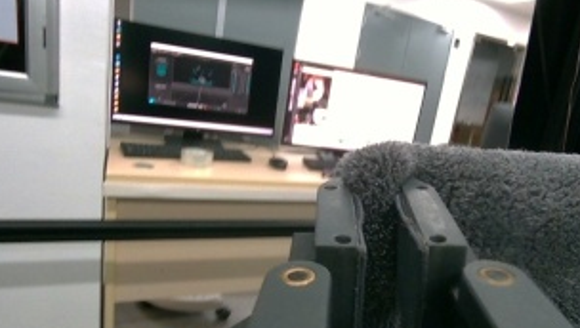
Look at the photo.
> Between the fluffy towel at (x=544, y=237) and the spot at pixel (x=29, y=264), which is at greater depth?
spot at pixel (x=29, y=264)
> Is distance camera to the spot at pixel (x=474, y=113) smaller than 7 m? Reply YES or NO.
YES
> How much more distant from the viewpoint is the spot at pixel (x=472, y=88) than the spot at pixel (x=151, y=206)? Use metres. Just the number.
3.84
